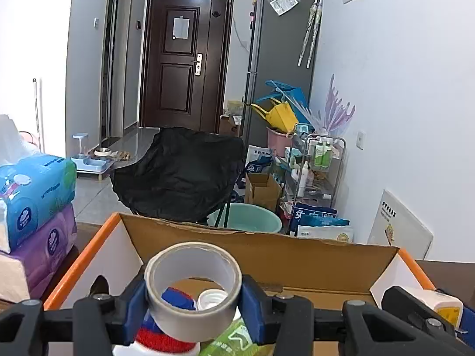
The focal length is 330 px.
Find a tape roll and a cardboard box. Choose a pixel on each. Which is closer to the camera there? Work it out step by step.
Tape roll: pixel (182, 260), depth ≈ 16.0 cm
Cardboard box: pixel (262, 191), depth ≈ 205.3 cm
Comparison: 16.0 < 205.3
Answer: tape roll
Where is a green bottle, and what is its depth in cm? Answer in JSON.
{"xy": [234, 349], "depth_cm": 23.5}
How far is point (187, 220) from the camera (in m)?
1.340
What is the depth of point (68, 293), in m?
0.224
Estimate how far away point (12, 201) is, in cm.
25.4
